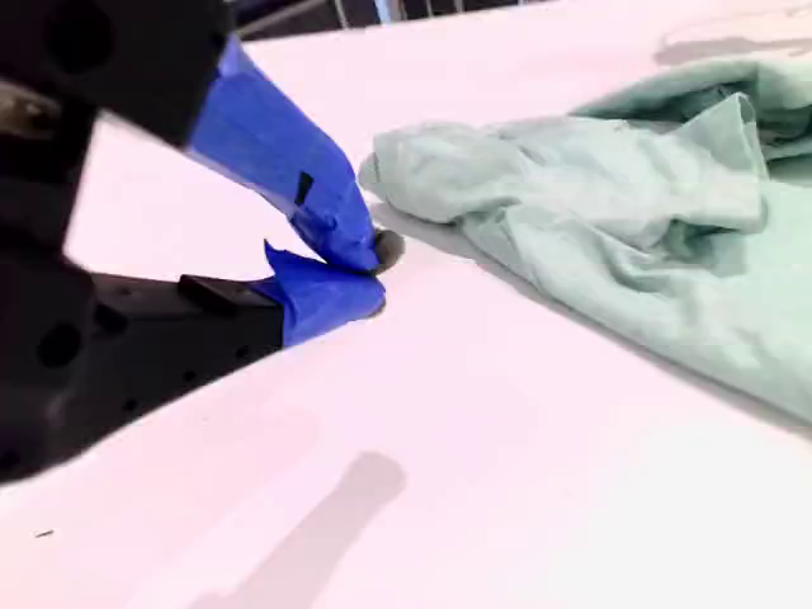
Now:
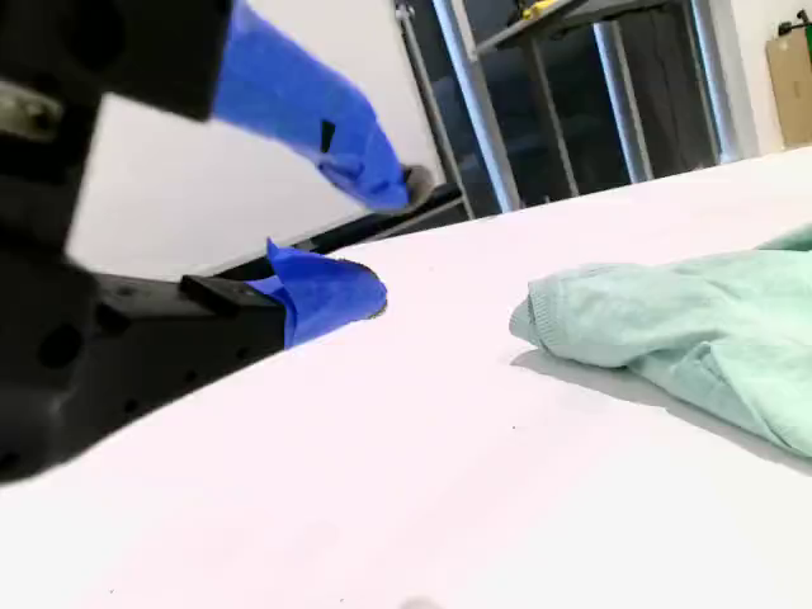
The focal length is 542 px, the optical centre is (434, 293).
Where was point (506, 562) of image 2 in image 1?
[339, 467]
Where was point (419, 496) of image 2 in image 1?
[272, 414]
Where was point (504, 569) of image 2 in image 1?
[337, 472]
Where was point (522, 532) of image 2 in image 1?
[354, 444]
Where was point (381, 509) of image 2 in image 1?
[237, 424]
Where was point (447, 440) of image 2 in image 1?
[301, 365]
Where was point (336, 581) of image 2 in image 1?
[196, 485]
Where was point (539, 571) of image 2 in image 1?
[363, 474]
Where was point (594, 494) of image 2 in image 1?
[413, 415]
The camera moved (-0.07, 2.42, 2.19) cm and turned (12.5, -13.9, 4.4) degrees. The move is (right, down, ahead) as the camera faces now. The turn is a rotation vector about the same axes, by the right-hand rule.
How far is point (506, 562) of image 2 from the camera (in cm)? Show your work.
In image 1: (339, 467)
Lens distortion: too large to triangulate
Depth by eye ≈ 12.6 cm
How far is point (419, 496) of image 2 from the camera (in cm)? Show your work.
In image 1: (272, 414)
Lens distortion: too large to triangulate
Depth by eye ≈ 16.3 cm
